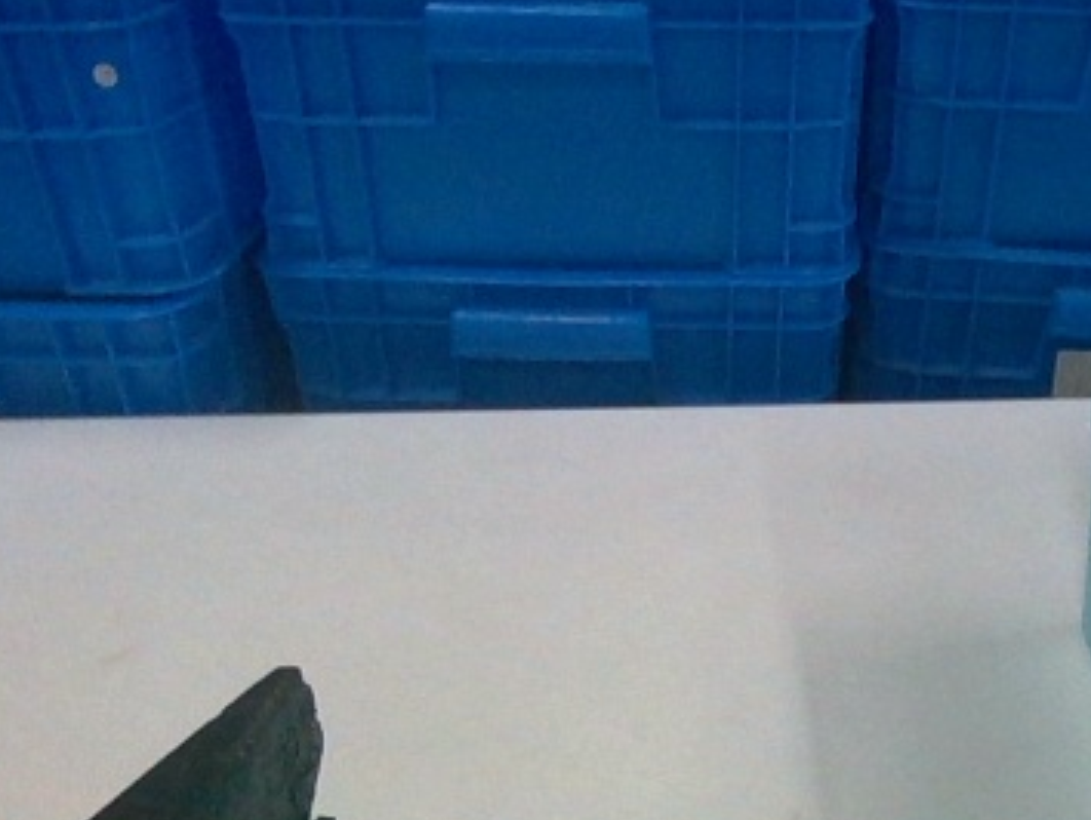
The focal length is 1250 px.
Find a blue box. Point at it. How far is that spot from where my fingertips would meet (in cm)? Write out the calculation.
Where the fingertips would meet: at (834, 681), depth ≈ 10.0 cm
Blue box: at (466, 103), depth ≈ 59.7 cm
Forward = object depth − fingertip depth = 59.7 − 10.0 = 49.7 cm
Right of the fingertips ≈ -13.3 cm
Down from the fingertips ≈ -16.5 cm
Straight-line distance = √(forward² + right² + down²) = √(49.7² + (-13.3)² + (-16.5)²) = 54.0 cm
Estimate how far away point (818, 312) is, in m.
0.657
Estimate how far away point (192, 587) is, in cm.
50.5
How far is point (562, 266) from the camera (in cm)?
64.5
